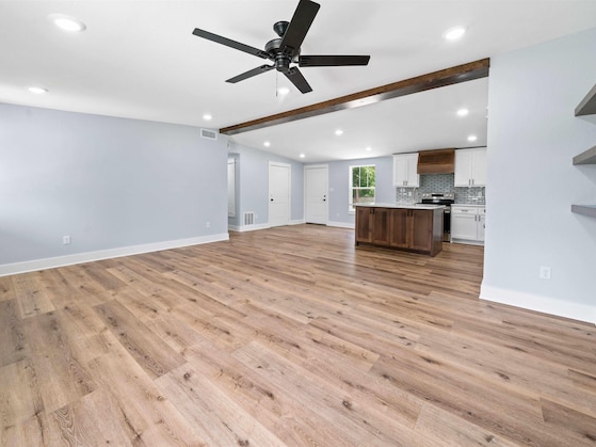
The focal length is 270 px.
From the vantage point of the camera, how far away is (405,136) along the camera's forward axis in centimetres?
563

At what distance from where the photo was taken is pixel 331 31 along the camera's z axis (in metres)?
2.22

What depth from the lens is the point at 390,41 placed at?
2347mm

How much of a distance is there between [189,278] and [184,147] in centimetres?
309

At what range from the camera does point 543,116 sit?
7.70 feet

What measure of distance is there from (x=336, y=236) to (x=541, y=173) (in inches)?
186

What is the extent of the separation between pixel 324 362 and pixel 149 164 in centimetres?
479

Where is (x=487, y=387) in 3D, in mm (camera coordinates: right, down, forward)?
(1103, 953, 1509)

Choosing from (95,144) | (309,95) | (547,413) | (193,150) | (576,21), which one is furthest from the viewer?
(193,150)

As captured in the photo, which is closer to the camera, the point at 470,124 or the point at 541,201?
the point at 541,201

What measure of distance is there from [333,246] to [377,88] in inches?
122

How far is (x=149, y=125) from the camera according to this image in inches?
195

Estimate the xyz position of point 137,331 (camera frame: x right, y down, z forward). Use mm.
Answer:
(-1293, 868, 2173)

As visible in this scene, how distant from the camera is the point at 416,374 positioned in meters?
1.62

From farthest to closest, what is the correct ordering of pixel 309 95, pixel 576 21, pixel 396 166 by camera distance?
pixel 396 166, pixel 309 95, pixel 576 21

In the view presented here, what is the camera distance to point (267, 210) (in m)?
8.27

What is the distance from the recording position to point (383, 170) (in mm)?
7750

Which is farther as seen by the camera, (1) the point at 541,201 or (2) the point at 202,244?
(2) the point at 202,244

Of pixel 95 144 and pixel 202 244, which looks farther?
pixel 202 244

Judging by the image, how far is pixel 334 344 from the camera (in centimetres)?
197

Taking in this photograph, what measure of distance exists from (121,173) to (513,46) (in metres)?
5.58

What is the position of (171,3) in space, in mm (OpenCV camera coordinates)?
(-895, -1555, 1905)

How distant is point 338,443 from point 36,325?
2638 millimetres
